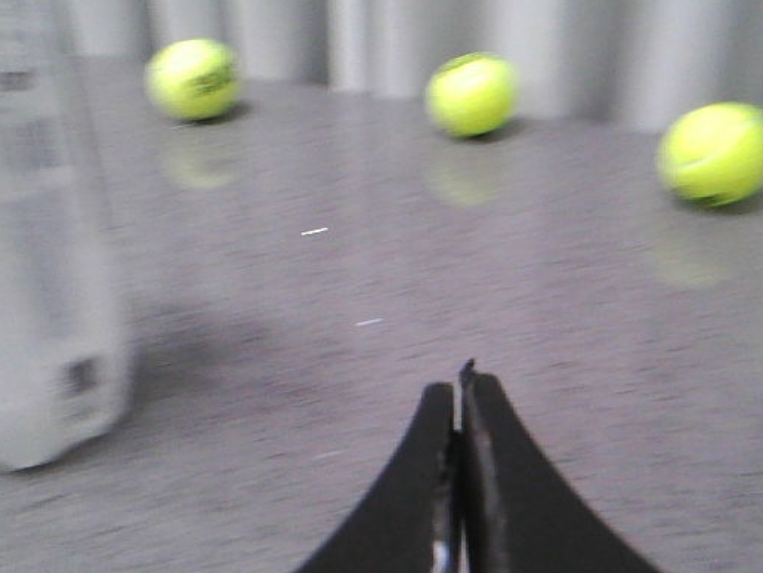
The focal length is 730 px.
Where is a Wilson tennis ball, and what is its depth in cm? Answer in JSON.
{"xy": [192, 85], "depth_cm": 61.5}
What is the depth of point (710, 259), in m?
0.444
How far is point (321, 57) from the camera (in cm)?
74.2
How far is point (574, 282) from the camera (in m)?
0.420
